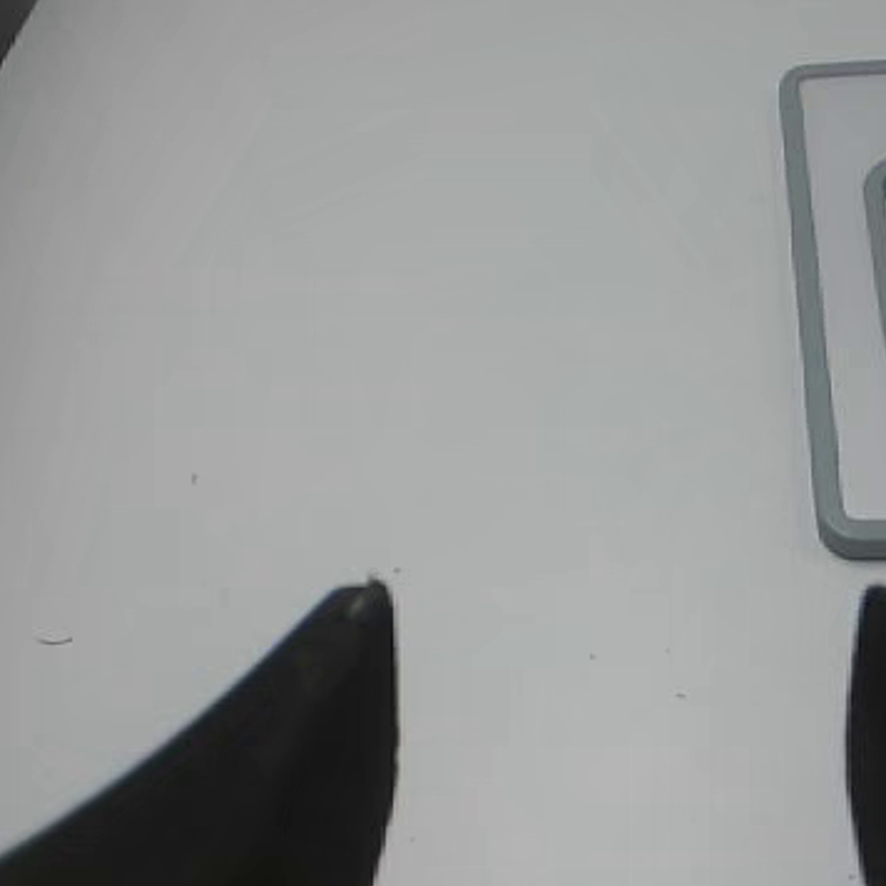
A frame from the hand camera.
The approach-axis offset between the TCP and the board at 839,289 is 32 centimeters.
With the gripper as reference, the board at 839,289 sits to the right.
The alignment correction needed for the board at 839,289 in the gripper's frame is 8 centimeters to the right and 6 centimeters down.
